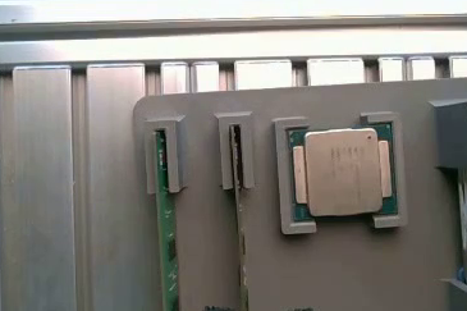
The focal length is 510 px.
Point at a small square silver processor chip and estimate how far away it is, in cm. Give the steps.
Position in the image: (343, 163)
Endpoints: (341, 129), (345, 214)
Size in the image = √((345 − 341)² + (214 − 129)²) = 85 px
Real size ≈ 4.2 cm
Depth = focal length × real size / size in the image = 510 × 4.2 / 85 = 25.2 cm
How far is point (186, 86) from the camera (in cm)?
27.3
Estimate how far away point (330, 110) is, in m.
0.269
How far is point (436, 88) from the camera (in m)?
0.273
